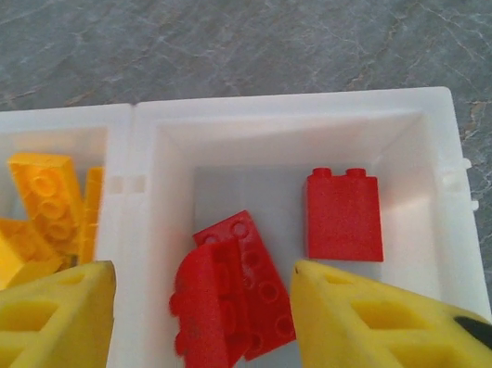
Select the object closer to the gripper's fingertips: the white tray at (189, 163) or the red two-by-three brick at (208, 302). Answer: the red two-by-three brick
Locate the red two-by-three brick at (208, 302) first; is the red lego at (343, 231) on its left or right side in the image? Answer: right
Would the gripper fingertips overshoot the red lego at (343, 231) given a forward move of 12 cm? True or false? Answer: true
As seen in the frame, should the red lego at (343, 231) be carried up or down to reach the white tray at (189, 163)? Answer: up
